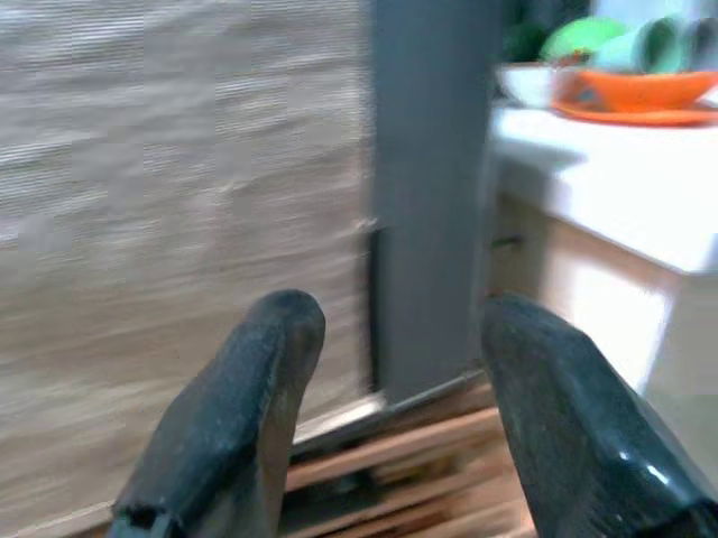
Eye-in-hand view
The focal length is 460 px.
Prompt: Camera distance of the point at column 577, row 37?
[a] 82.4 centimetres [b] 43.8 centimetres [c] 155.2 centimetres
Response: [a] 82.4 centimetres

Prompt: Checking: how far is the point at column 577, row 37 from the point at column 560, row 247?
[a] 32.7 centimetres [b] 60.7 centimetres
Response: [b] 60.7 centimetres

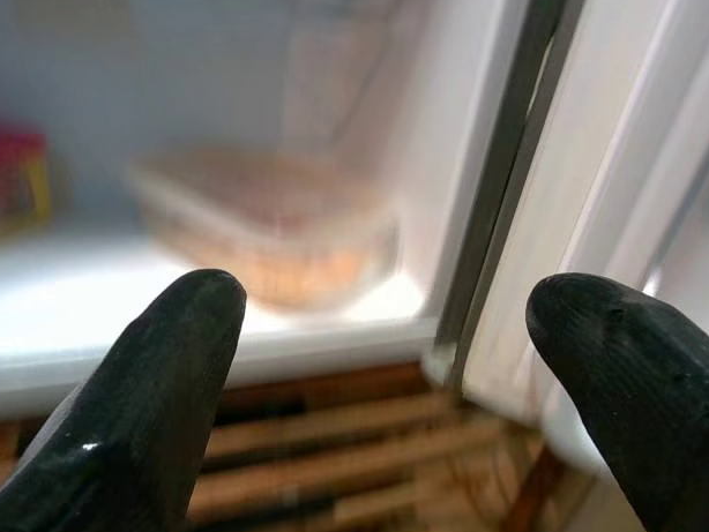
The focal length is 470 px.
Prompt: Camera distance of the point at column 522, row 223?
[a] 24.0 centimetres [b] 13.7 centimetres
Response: [a] 24.0 centimetres

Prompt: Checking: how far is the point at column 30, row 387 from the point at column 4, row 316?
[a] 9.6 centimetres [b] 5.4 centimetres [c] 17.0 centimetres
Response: [b] 5.4 centimetres

